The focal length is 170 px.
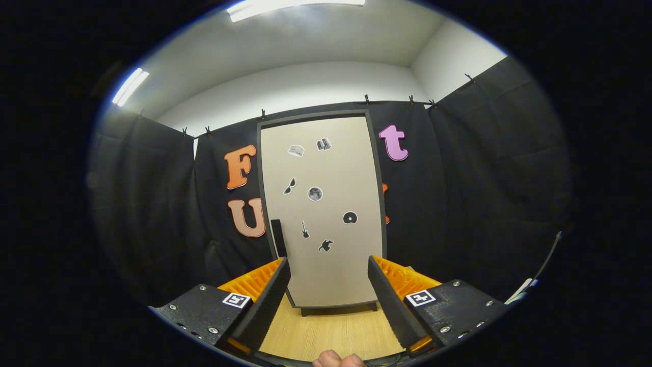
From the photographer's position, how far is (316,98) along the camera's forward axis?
1.231 meters

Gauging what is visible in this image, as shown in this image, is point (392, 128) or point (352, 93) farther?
point (352, 93)

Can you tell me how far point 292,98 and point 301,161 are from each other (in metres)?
1.159

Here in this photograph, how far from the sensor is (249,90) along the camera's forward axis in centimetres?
122.8

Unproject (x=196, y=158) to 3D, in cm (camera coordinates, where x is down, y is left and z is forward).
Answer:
(-29.0, 107.7, 100.4)

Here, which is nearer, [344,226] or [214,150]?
[344,226]

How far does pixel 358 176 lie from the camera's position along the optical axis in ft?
1.506

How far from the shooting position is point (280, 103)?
3.991ft

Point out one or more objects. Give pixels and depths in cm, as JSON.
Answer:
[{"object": "dark upright handle", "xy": [278, 238], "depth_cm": 44.3}, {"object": "door", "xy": [336, 275], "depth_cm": 45.7}]

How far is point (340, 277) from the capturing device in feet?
1.501

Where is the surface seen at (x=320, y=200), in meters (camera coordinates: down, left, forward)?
(0.031, 0.028, 0.458)

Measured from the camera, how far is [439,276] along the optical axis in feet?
3.001

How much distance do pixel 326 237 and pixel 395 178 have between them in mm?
739

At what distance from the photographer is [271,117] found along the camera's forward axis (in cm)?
103.8

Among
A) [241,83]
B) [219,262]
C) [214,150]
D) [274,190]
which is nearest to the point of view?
[274,190]

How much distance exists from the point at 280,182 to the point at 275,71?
67.37 inches

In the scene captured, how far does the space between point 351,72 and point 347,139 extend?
148.4 centimetres

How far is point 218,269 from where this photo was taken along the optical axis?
881 mm
